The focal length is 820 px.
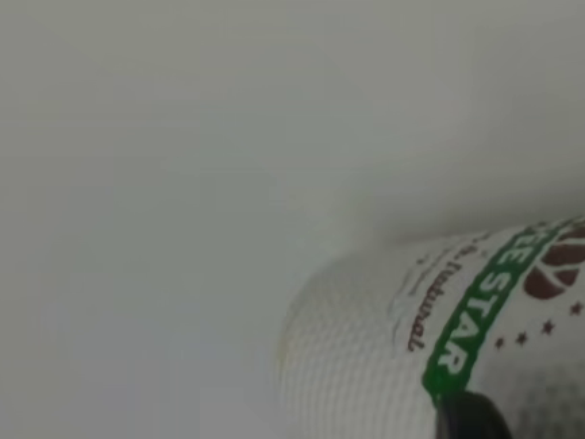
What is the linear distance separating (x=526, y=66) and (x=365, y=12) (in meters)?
0.05

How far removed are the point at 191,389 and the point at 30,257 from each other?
4.58 inches

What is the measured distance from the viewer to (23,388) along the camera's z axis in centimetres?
43.1

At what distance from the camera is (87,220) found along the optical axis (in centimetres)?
35.5

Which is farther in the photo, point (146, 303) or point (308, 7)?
point (146, 303)

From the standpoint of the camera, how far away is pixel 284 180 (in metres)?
0.27

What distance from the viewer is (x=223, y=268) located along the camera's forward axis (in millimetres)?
301

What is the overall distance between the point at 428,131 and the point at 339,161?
0.03m

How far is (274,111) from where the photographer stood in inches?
10.49

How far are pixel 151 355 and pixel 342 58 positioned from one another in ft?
0.53

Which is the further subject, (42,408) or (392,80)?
(42,408)

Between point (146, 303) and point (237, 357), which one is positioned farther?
point (146, 303)

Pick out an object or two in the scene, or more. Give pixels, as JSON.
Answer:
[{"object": "cup", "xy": [558, 373]}]

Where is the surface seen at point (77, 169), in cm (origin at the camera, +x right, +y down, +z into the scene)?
(-9.0, -2.1, 35.0)

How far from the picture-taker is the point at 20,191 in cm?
38.7

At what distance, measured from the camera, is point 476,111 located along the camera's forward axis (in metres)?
0.22

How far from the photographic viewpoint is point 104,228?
0.35 metres

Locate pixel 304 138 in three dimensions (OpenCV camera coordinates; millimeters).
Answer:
(4, -25, 261)
